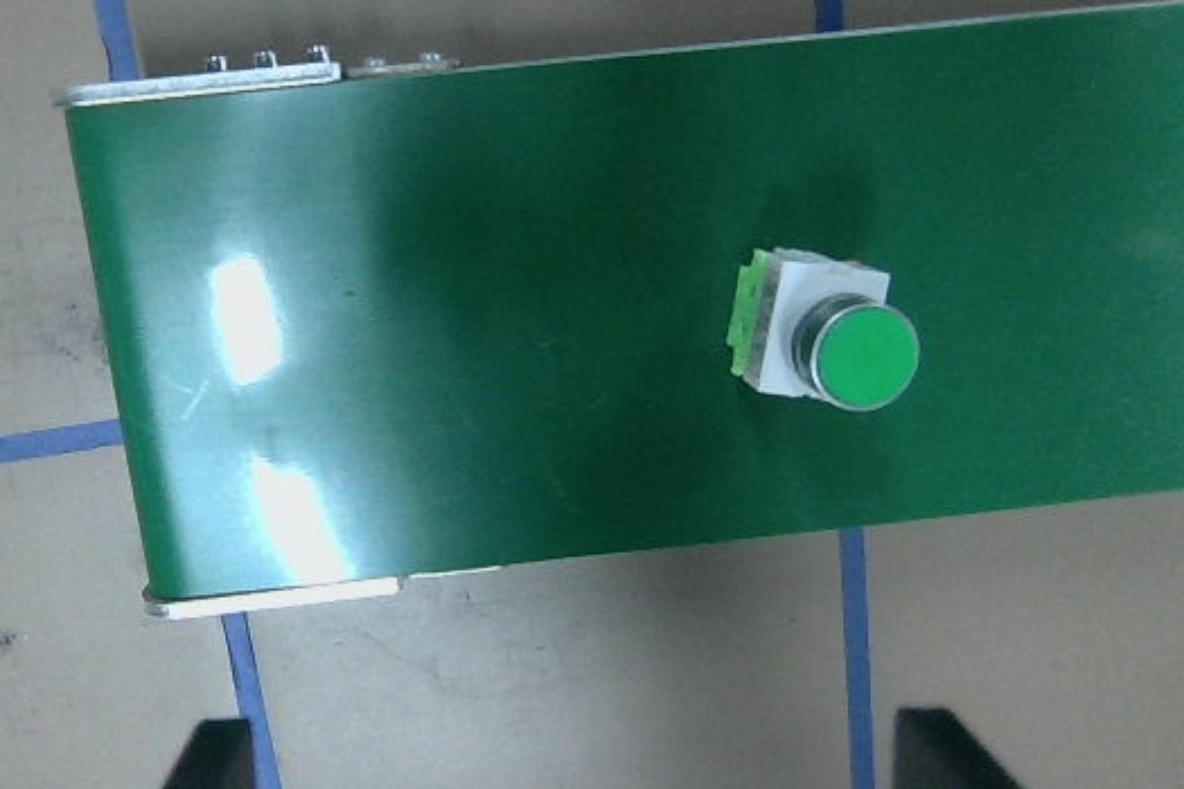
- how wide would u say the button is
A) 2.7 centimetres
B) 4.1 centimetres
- A) 2.7 centimetres
